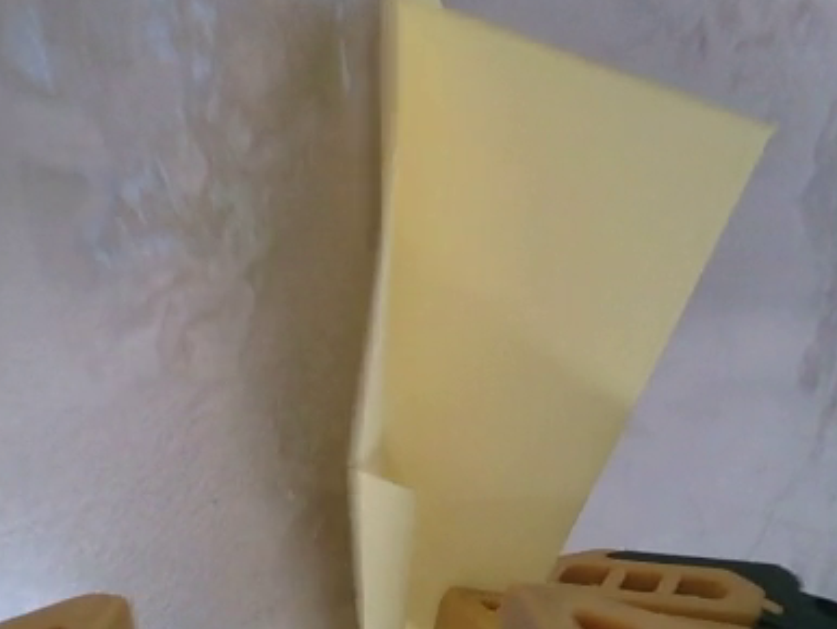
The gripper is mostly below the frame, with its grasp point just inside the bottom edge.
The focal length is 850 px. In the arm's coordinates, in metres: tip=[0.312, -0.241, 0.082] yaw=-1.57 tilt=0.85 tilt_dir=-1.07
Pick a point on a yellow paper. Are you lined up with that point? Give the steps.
Yellow paper: pixel (560, 189)
Where the gripper would land if lowered straight down: (31, 495)
Offset right in the picture ≈ 0.077 m
Offset up in the picture ≈ 0.052 m
Picture right, in the arm's axes = (cos(yaw), sin(yaw)) = (cos(-1.57), sin(-1.57)) = (0.001, -1.000)
Picture up, in the arm's axes = (-sin(yaw), cos(yaw)) = (1.000, 0.001)
Move = offset right · picture right + offset up · picture up = 0.077 · (0.001, -1.000) + 0.052 · (1.000, 0.001) = (0.052, -0.077) m
Target = tip + move = (0.312, -0.241) + (0.052, -0.077) = (0.364, -0.318) m
Distance to move = √(0.052² + (-0.077)²) = 0.093 m
Lined up (within 0.02 m)? 0.093 ≥ 0.02, so no
